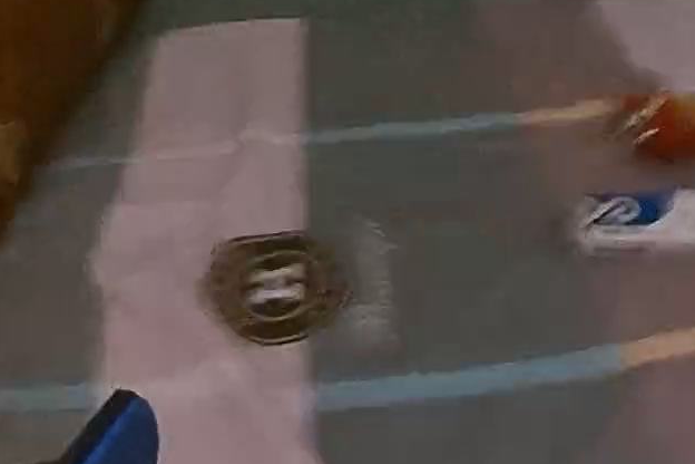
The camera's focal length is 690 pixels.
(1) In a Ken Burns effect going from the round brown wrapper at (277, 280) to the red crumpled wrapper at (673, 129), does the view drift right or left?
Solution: right
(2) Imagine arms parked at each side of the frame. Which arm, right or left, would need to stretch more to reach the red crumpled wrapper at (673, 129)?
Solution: left
